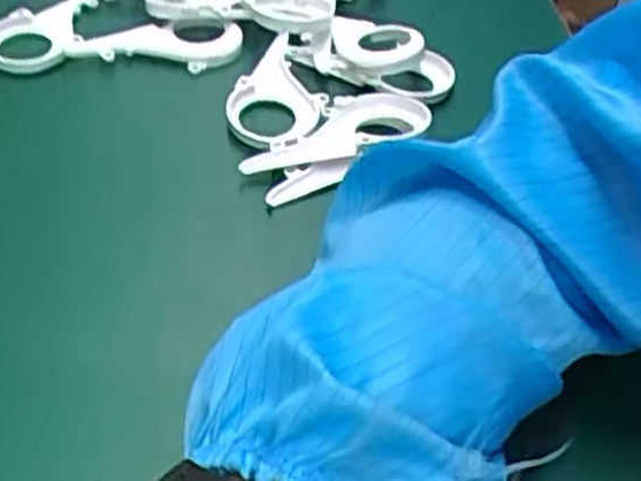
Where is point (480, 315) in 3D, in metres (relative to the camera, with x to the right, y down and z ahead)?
(0.048, 0.023, 0.273)

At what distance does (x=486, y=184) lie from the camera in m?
0.292

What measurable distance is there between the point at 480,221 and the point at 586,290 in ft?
0.130

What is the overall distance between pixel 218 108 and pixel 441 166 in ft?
0.586

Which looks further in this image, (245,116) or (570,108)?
(245,116)

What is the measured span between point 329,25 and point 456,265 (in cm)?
25.0

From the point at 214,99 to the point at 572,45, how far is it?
7.37 inches

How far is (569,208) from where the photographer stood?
29.0 centimetres

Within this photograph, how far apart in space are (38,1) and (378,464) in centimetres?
36.9

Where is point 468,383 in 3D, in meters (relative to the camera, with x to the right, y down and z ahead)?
(0.044, 0.042, 0.264)

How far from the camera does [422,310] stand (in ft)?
0.873

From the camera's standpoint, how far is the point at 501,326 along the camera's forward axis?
0.900ft

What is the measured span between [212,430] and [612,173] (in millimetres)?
151

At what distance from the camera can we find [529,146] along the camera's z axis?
11.82 inches

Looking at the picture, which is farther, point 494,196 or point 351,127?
point 351,127

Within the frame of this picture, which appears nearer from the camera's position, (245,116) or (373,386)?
(373,386)

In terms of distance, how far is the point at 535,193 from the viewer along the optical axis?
0.285m

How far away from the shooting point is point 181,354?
34.6 cm

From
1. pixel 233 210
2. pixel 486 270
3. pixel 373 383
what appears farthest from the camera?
pixel 233 210

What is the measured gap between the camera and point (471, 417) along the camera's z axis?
26.5 cm

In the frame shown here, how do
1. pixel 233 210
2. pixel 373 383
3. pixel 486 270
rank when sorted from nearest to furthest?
pixel 373 383 → pixel 486 270 → pixel 233 210

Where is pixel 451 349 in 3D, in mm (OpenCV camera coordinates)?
(38, 32, 264)

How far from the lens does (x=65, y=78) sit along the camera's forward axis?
0.462m
